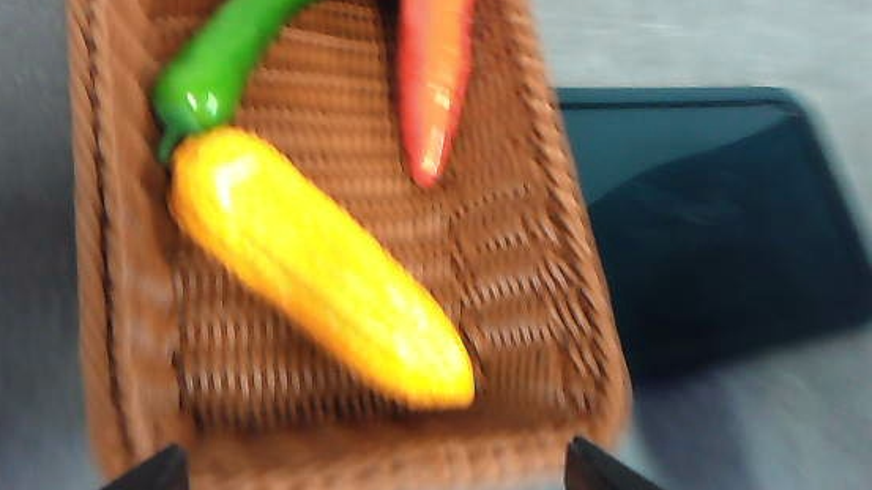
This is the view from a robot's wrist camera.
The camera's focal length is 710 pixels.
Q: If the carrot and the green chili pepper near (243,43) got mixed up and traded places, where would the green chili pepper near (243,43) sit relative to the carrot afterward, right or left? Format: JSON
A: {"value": "right"}
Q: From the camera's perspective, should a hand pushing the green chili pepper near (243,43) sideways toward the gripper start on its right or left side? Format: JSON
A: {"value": "left"}
